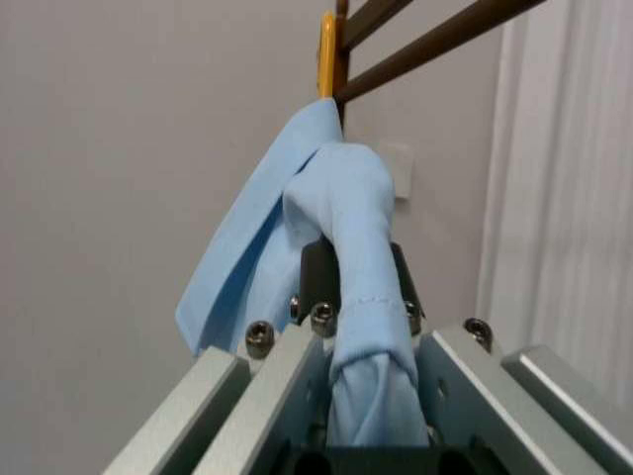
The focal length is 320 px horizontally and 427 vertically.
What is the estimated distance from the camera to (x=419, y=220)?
75.0 centimetres

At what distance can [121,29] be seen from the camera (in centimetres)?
59.9

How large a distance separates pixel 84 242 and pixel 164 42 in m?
0.326

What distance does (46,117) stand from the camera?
0.581 meters

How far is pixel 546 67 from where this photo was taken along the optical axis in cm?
67.5

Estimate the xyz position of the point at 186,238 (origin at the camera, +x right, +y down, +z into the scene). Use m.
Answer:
(-0.256, -0.001, 0.646)

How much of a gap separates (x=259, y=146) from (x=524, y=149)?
1.898 feet

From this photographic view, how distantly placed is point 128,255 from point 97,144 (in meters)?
0.166

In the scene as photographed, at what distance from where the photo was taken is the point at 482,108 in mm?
771

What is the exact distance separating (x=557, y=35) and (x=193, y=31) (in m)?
0.745

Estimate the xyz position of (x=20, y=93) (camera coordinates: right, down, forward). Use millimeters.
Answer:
(-525, -196, 570)

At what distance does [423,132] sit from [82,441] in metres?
0.862

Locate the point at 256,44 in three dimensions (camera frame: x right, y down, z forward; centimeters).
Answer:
(-11.6, -29.9, 65.5)

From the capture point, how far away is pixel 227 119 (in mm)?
652

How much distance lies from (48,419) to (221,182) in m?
0.467

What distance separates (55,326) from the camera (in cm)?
59.9

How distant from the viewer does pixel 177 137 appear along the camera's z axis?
0.634 metres

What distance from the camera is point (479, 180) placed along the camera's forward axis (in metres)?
0.772
